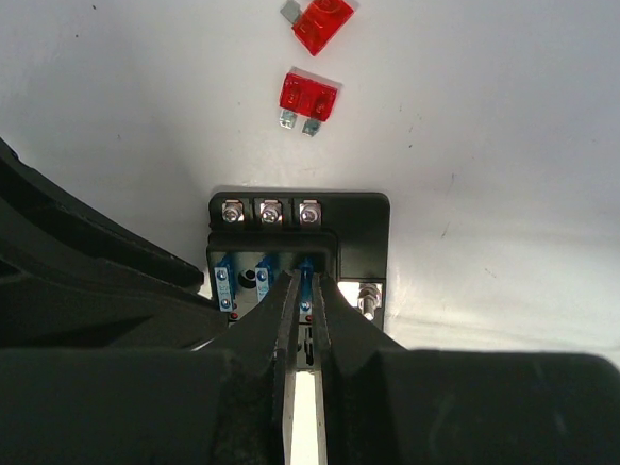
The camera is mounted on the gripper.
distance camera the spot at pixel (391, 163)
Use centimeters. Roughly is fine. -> I'd say 16 centimeters.
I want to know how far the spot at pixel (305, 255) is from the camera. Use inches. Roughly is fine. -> The camera is 6 inches from the spot at pixel (305, 255).
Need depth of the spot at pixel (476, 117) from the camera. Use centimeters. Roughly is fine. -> I'd estimate 15 centimeters.
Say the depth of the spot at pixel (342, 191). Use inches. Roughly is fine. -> About 6 inches.
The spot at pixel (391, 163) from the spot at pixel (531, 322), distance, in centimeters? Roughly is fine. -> About 10 centimeters apart.
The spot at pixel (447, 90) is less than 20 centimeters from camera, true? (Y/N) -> Y
